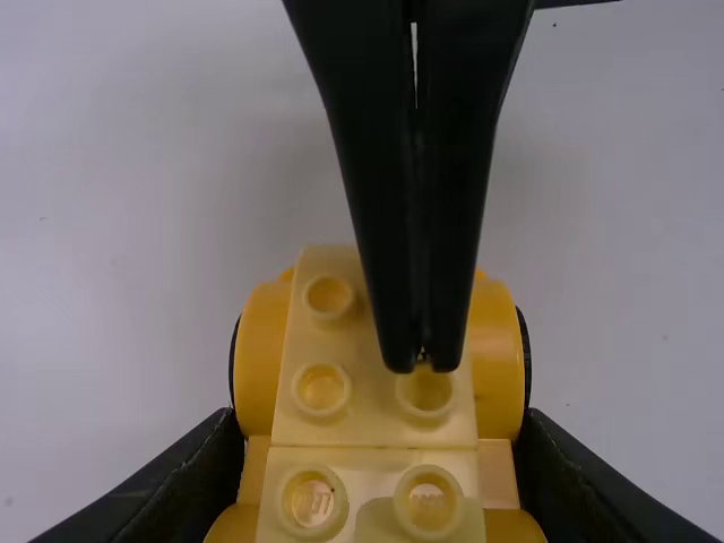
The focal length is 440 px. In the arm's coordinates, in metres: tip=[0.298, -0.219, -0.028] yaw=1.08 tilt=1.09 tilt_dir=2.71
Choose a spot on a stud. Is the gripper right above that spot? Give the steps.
Stud: at (429, 390)
Spot straight below the gripper: (373, 436)
Error right in the picture: about 0.012 m
Error up in the picture: about -0.003 m
Picture right, in the arm's axes = (cos(yaw), sin(yaw)) = (cos(1.08), sin(1.08)) = (0.471, 0.882)
Picture up, in the arm's axes = (-sin(yaw), cos(yaw)) = (-0.882, 0.471)
Move = error right * picture right + error up * picture up = 0.012 * (0.471, 0.882) + (-0.003) * (-0.882, 0.471) = (0.008, 0.009) m
Goal = tip + move = (0.298, -0.219) + (0.008, 0.009) = (0.306, -0.210) m
Length of the move = sqrt(0.008^2 + 0.009^2) = 0.012 m
Lined up (within 0.02 m)? 0.012 < 0.02, so yes
